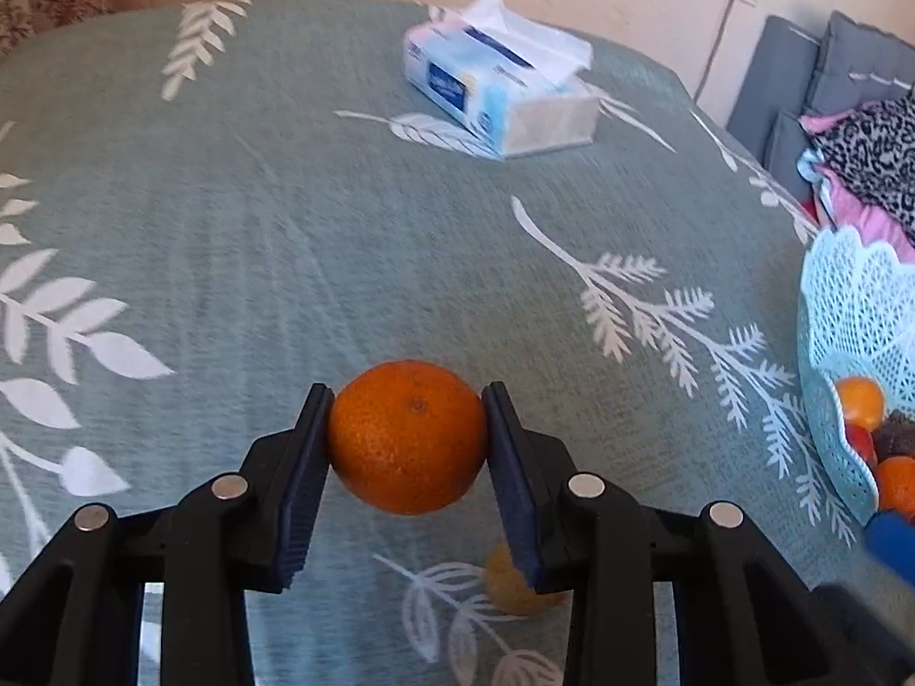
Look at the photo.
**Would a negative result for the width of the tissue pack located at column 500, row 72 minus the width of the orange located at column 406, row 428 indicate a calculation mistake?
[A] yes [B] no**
[A] yes

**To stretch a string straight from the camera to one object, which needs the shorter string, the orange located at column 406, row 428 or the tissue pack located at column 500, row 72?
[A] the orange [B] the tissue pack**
[A] the orange

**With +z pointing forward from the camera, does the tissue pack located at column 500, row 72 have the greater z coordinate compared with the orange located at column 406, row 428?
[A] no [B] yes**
[B] yes

